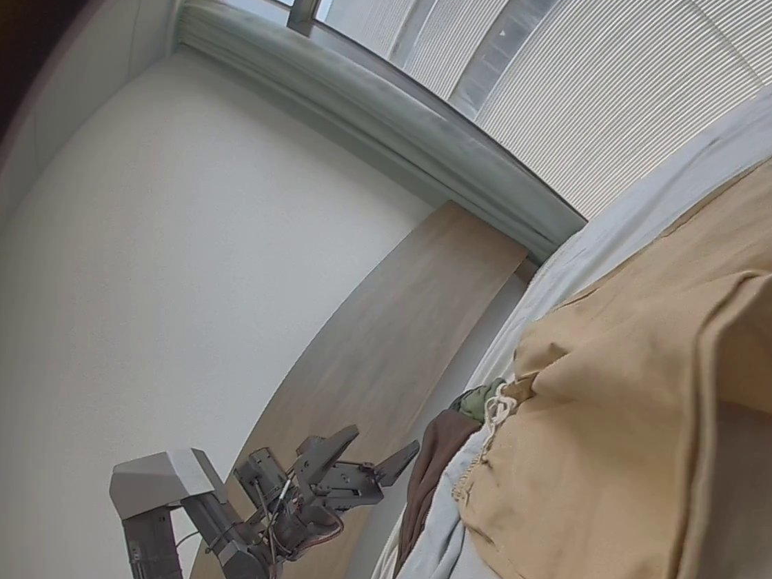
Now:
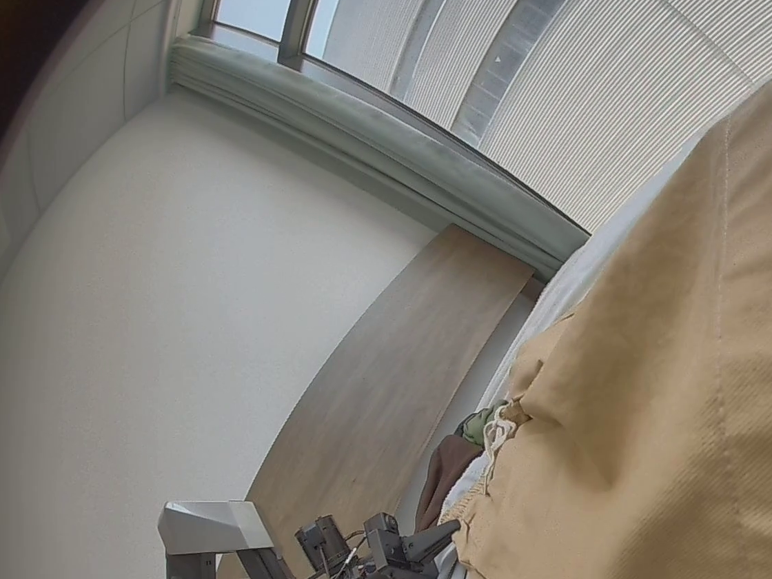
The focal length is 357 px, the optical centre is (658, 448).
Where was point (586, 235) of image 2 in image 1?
[582, 221]
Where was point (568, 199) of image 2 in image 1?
[566, 184]
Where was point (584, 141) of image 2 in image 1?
[587, 128]
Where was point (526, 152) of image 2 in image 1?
[529, 134]
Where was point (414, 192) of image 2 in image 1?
[414, 167]
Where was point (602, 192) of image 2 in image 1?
[598, 174]
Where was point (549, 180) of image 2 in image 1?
[549, 163]
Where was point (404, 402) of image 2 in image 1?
[395, 376]
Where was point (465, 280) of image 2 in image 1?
[460, 258]
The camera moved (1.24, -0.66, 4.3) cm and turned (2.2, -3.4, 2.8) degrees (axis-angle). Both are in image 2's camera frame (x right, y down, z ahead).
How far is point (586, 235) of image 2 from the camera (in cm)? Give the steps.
Same point in image 1: (582, 221)
Lens distortion: too large to triangulate
Depth ≈ 116.7 cm
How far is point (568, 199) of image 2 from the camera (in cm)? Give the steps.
Same point in image 1: (566, 184)
Lens distortion: too large to triangulate
Depth ≈ 110.6 cm
